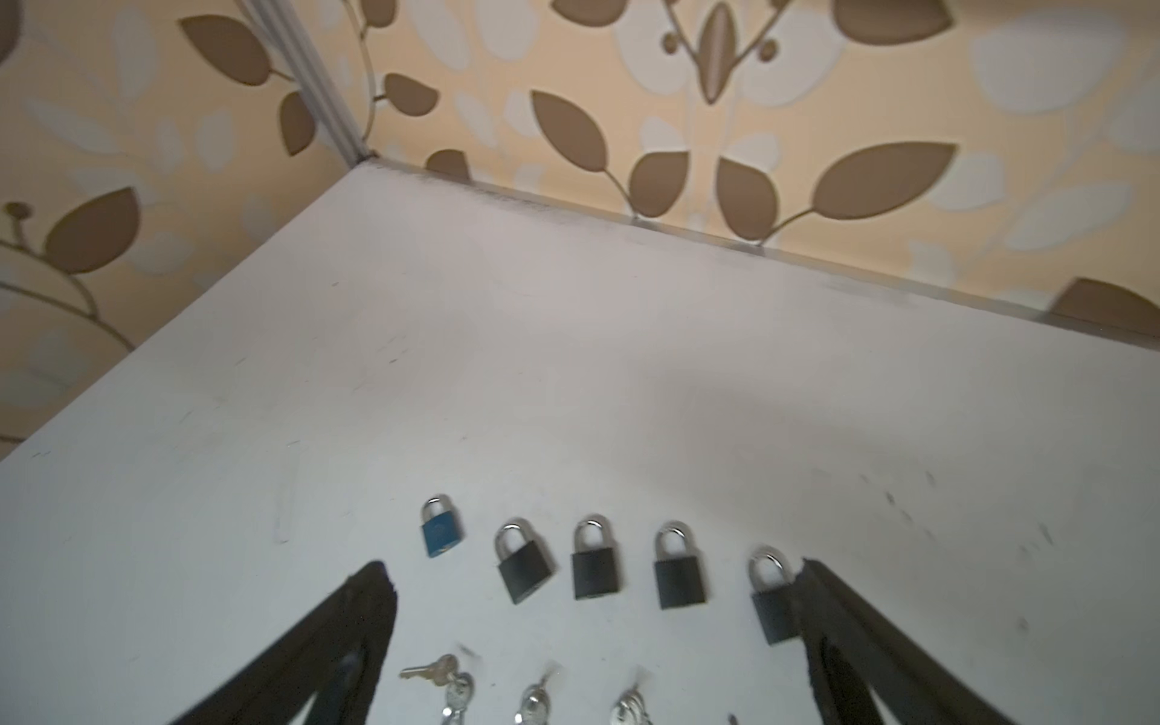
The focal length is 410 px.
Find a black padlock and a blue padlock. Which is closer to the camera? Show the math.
Black padlock: at (678, 570), depth ≈ 29.0 cm
Blue padlock: at (441, 530), depth ≈ 32.5 cm
Comparison: 29.0 < 32.5
Closer: black padlock
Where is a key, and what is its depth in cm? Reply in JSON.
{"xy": [441, 670], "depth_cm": 27.8}
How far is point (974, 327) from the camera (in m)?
0.385
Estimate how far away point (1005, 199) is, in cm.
35.6
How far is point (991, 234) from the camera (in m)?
0.380
